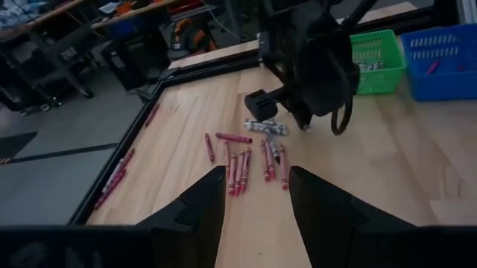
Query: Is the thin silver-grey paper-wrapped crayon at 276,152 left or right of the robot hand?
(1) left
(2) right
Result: 2
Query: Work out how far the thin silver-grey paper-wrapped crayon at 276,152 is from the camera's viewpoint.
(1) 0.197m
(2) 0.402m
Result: 2
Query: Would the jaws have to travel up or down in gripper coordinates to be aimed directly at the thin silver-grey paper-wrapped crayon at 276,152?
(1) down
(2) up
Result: 1
